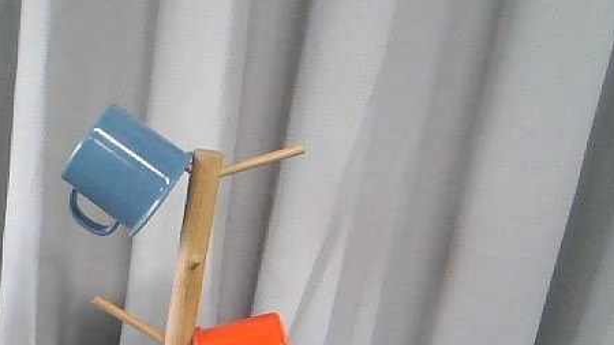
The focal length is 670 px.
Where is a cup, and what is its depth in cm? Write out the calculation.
Position in the image: (122, 167)
Opposite edges: (75, 149), (159, 205)
Apparent size = √((159 − 75)² + (205 − 149)²) = 101 px
True size ≈ 6.7 cm
Distance from the camera = focal length × true size ÷ apparent size = 670 × 6.7 ÷ 101 = 44.4 cm
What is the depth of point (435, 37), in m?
0.576
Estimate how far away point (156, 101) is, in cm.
63.0
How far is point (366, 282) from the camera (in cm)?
65.1
